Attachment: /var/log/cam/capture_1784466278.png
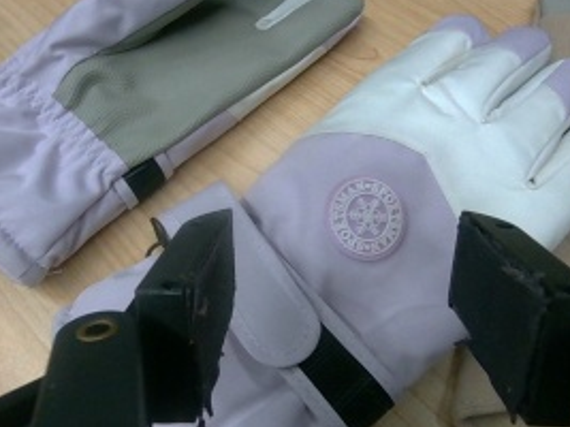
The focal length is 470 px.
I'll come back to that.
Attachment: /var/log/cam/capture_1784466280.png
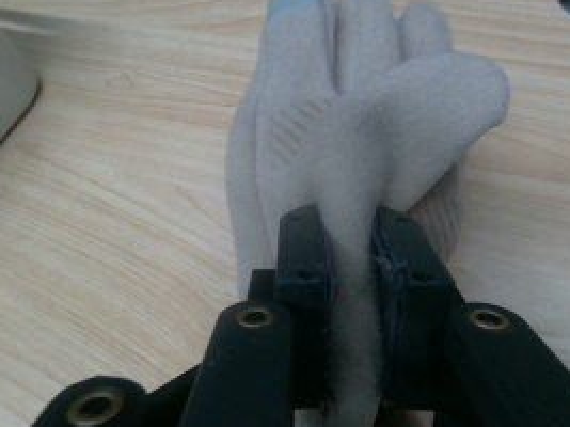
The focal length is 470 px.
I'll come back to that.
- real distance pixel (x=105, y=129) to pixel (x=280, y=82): 6 inches
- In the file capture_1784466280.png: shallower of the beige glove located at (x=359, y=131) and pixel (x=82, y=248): The beige glove located at (x=359, y=131)
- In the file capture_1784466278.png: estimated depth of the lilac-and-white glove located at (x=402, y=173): 7 inches
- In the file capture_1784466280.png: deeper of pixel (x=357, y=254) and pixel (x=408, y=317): Pixel (x=357, y=254)
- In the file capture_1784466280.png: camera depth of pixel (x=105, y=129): 10 inches
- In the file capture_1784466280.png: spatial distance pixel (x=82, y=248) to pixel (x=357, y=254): 7 inches
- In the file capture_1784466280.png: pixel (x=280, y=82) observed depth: 6 inches
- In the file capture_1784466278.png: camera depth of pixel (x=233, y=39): 9 inches
